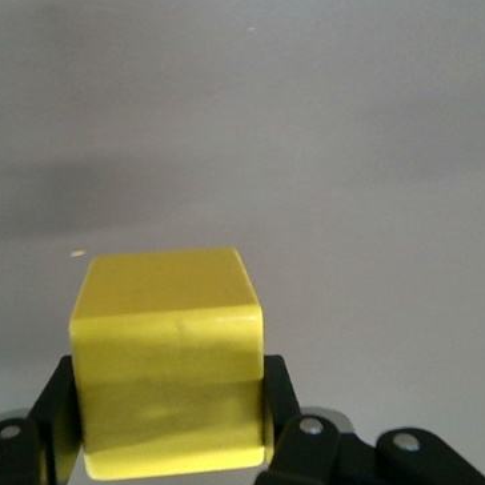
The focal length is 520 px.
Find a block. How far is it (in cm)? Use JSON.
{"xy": [167, 323], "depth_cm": 12.9}
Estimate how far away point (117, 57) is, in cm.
31.6
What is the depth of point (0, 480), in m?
0.092
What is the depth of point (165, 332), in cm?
12.9
